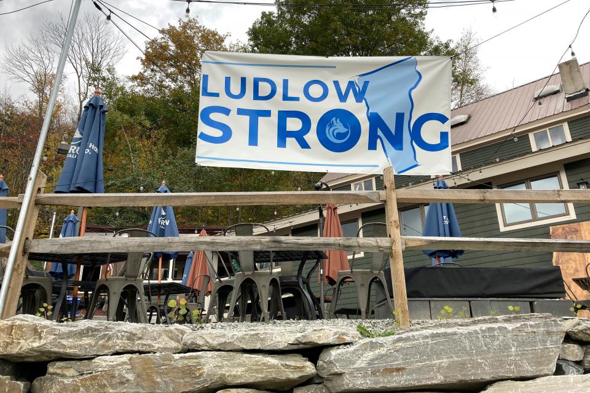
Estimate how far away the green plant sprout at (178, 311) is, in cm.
368.4
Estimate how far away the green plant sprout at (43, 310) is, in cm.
403.3
